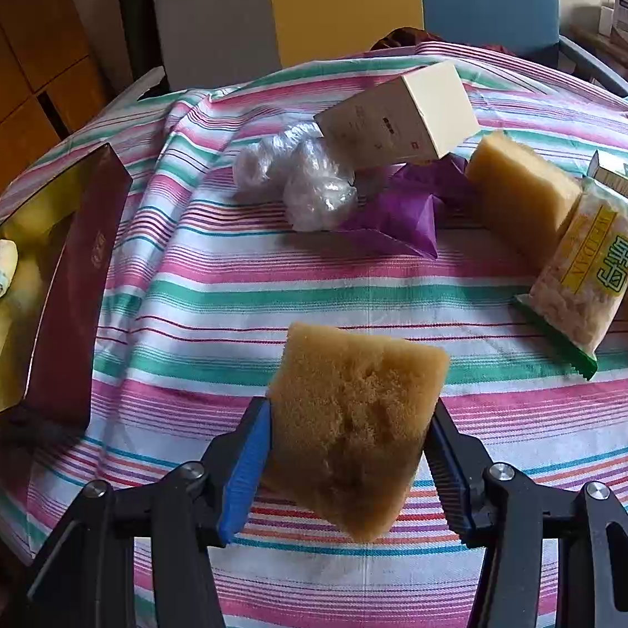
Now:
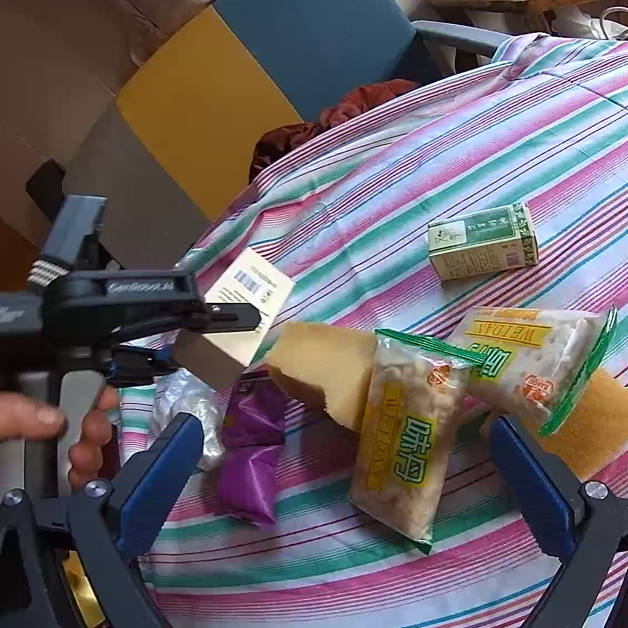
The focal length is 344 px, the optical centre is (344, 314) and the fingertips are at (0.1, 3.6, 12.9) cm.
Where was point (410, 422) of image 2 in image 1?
[619, 240]
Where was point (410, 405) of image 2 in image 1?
[619, 229]
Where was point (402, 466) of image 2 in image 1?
[606, 272]
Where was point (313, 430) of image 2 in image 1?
[463, 233]
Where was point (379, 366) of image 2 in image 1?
[591, 194]
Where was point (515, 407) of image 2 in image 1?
out of view
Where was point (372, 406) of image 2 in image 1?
[584, 218]
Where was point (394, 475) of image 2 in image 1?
[595, 278]
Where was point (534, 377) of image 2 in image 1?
out of view
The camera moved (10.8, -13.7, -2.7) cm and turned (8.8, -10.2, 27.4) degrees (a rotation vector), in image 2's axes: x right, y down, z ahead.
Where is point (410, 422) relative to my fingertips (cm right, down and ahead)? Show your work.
Match in image 1: (619, 240)
Lens distortion: too large to triangulate
Depth ≈ 14.8 cm
Right of the camera ≈ 3.0 cm
Down from the camera ≈ 4.9 cm
From the fingertips = (right, down, depth) - fingertips = (3.0, 4.9, 14.8) - (0.1, 3.6, 12.9) = (2.9, 1.3, 1.9) cm
Is that point where the fingertips would close? maybe
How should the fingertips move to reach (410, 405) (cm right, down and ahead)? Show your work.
Match in image 1: (619, 229)
Lens distortion: too large to triangulate
Depth ≈ 14.9 cm
Right of the camera ≈ 2.9 cm
Down from the camera ≈ 4.1 cm
From the fingertips = (right, down, depth) - fingertips = (2.9, 4.1, 14.9) - (0.1, 3.6, 12.9) = (2.8, 0.5, 2.0) cm
Is that point where the fingertips would close? no
